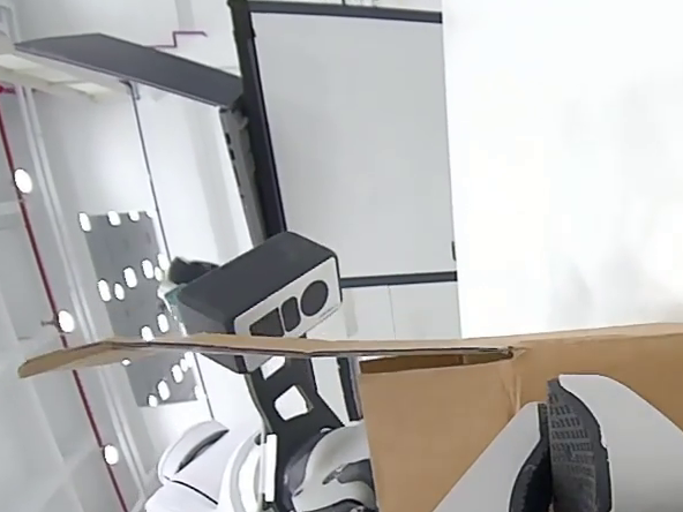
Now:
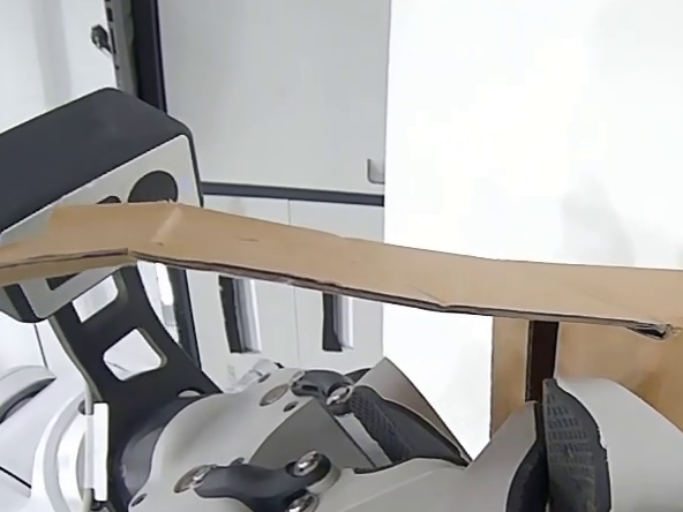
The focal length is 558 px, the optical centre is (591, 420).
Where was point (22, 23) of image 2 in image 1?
[186, 159]
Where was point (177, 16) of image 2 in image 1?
[287, 147]
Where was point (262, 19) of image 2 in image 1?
[355, 138]
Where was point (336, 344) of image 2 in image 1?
hidden
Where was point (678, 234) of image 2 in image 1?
[641, 277]
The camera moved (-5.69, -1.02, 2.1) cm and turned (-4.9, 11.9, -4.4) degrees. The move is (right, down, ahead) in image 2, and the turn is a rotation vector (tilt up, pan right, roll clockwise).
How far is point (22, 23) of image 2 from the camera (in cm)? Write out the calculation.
Match in image 1: (186, 159)
Lens distortion: too large to triangulate
Estimated depth ≈ 423.2 cm
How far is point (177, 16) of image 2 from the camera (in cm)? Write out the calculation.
Match in image 1: (287, 147)
Lens distortion: too large to triangulate
Estimated depth ≈ 57.6 cm
